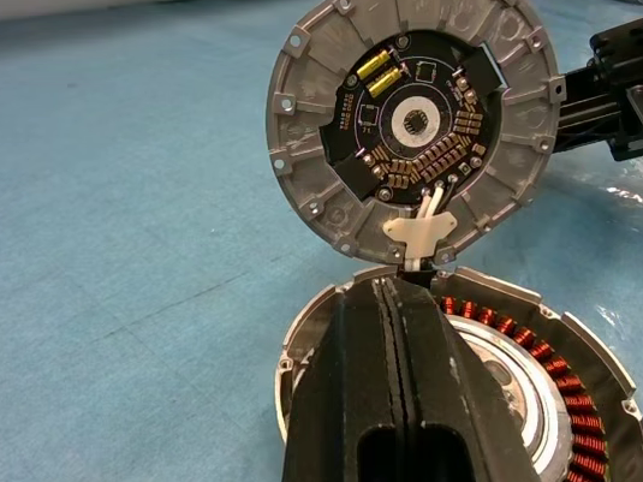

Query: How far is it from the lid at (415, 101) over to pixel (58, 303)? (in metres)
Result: The distance separating the lid at (415, 101) and pixel (58, 303) is roughly 0.148m.
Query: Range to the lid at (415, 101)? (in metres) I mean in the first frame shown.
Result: Looking through the camera, the lid at (415, 101) is about 0.141m away.
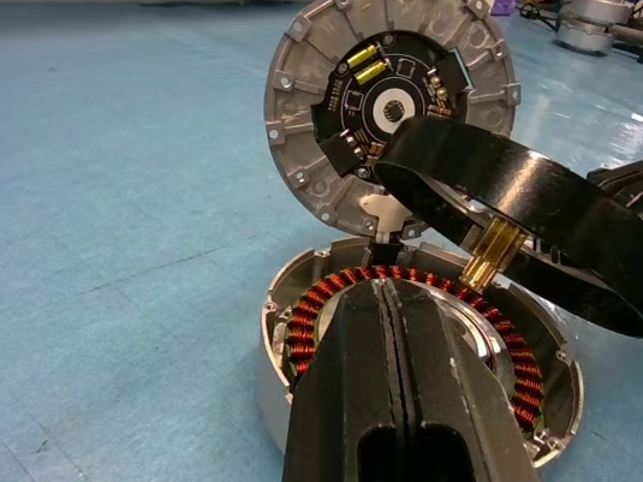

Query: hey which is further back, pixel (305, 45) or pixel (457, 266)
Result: Of the two, pixel (305, 45) and pixel (457, 266), the farther is pixel (457, 266).
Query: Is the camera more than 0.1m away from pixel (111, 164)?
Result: Yes
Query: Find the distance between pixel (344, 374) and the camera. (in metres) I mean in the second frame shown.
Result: The camera depth at pixel (344, 374) is 0.068m.
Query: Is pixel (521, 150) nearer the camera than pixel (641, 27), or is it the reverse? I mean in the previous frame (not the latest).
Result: Between pixel (521, 150) and pixel (641, 27), the lens is nearest to pixel (521, 150).
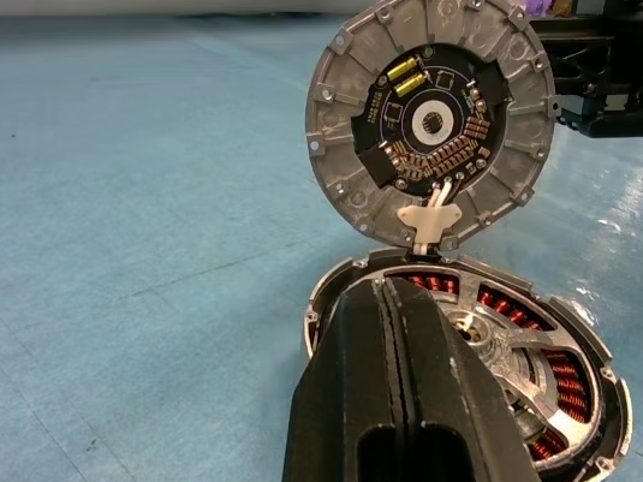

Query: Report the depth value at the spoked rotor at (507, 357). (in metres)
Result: In this image, the depth of the spoked rotor at (507, 357) is roughly 0.132m.
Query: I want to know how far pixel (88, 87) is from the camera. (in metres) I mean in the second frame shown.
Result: Along the camera's viewing axis, pixel (88, 87) is 0.332m out.
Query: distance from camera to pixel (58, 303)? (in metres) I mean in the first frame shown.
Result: The estimated depth of pixel (58, 303) from the camera is 0.179m.
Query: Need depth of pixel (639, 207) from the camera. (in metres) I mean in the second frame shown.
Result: The distance from the camera to pixel (639, 207) is 0.136m.
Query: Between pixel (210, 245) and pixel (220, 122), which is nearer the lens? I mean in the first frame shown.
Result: Between pixel (210, 245) and pixel (220, 122), the nearer to the camera turns out to be pixel (210, 245).
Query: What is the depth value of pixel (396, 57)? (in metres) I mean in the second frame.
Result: The distance between the lens and pixel (396, 57) is 0.160m.
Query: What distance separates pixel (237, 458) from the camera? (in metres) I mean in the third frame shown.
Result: Pixel (237, 458) has a depth from the camera of 0.134m.
